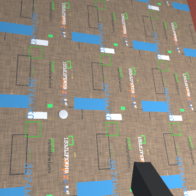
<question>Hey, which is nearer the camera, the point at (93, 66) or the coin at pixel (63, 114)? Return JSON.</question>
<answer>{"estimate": "coin at pixel (63, 114)"}</answer>
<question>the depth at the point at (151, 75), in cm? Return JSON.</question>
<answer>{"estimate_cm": 44.5}</answer>
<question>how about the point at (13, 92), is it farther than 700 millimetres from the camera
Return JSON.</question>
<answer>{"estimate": false}</answer>
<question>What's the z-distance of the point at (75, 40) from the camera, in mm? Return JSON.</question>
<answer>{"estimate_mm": 389}</answer>
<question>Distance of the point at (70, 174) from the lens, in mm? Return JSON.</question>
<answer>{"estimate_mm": 304}</answer>
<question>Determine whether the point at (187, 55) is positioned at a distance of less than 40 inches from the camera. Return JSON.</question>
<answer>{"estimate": true}</answer>
